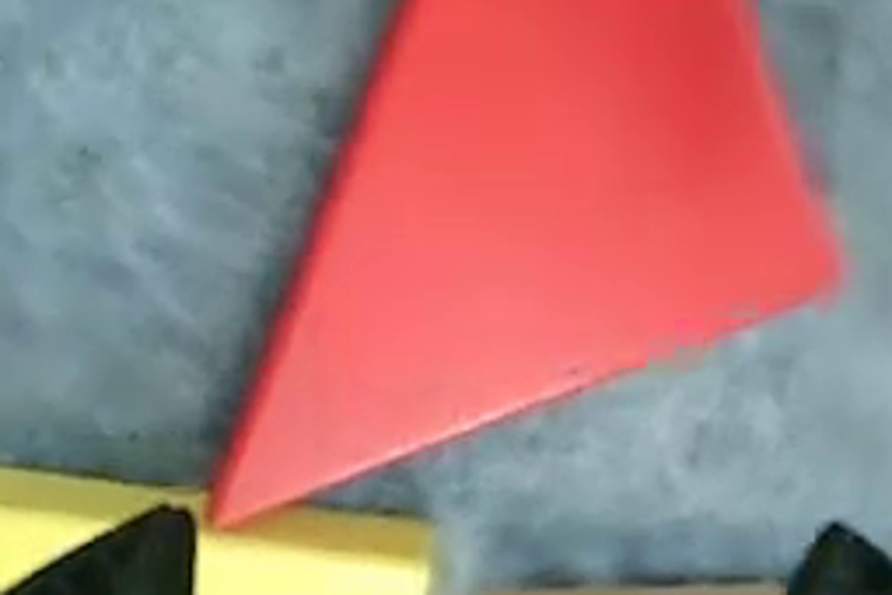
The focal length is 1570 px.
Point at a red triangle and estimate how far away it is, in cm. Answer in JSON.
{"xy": [571, 194], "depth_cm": 14.8}
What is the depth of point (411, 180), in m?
0.148
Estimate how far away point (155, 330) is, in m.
0.164
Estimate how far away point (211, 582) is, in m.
0.167
